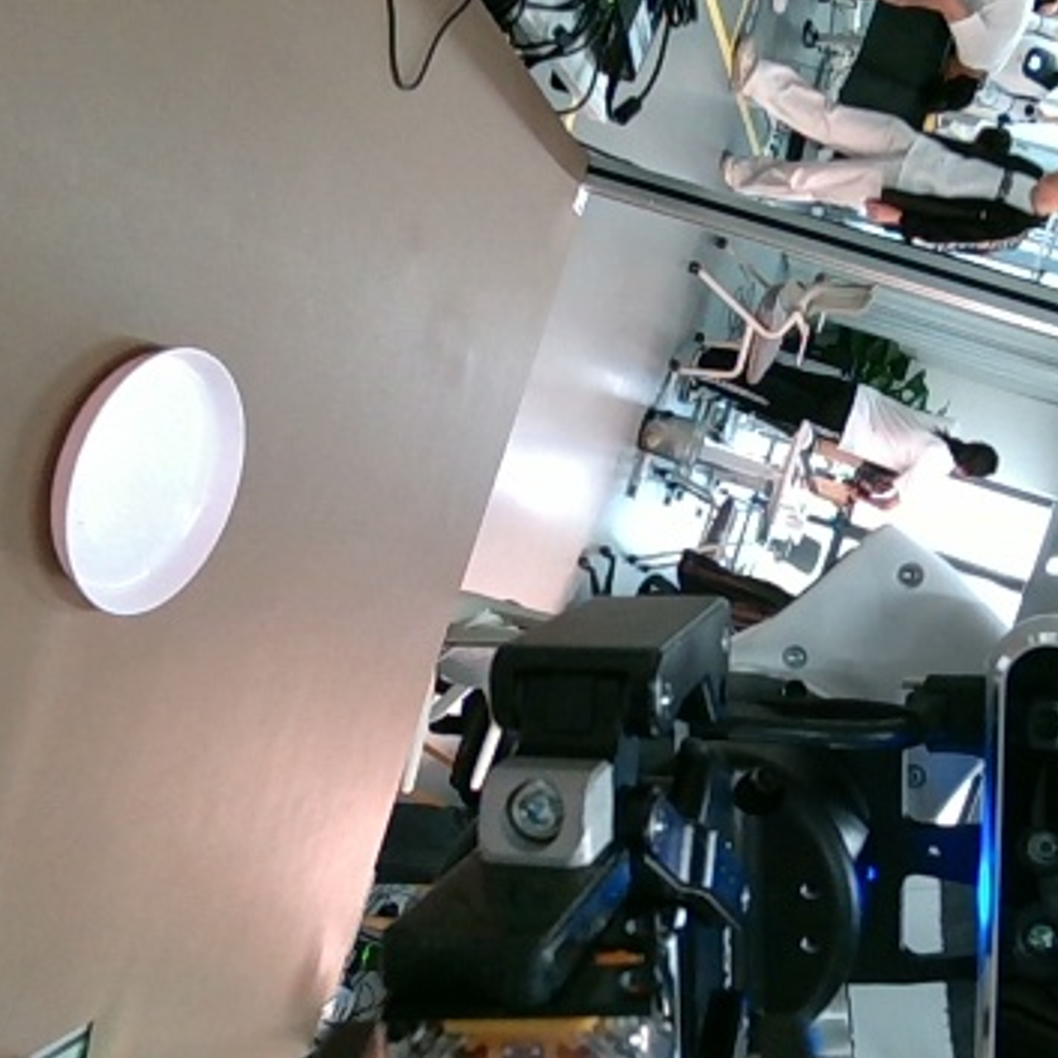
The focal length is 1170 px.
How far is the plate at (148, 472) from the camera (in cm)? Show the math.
Actual size: about 18.5 cm
Edge pixels: (87, 598), (209, 354)
Size in the image = sqrt((209 - 87)^2 + (598 - 354)^2) = 273 px
Depth = focal length * actual size / size in the image = 1170 * 18.5 / 273 = 79.3 cm
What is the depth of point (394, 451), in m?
1.193
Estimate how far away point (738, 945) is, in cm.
19.6
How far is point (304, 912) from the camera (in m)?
1.392
